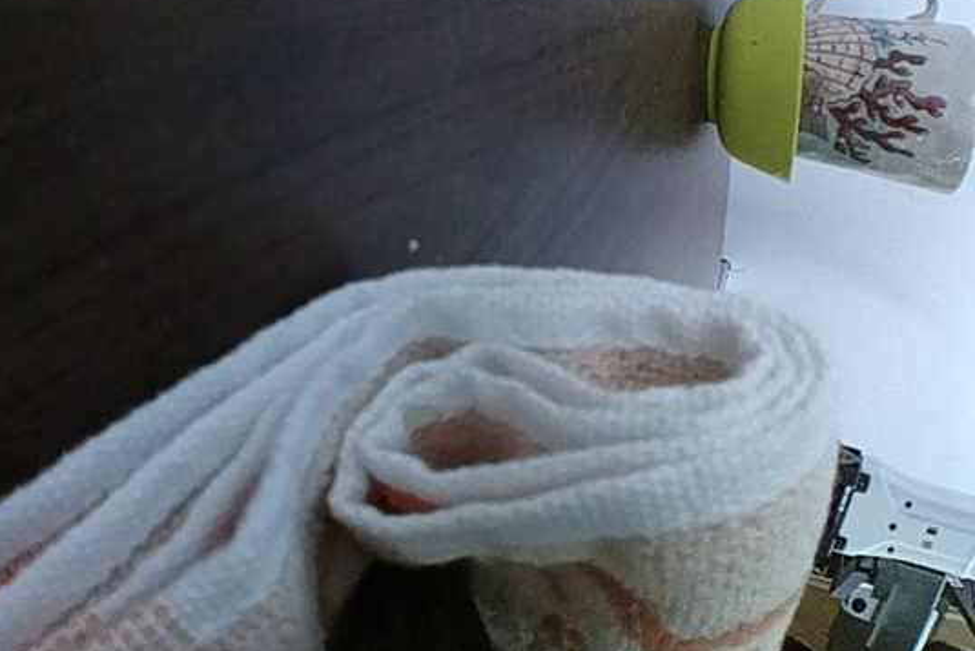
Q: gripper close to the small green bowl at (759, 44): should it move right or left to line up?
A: right
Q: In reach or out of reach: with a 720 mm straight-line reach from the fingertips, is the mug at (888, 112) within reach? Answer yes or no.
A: Yes
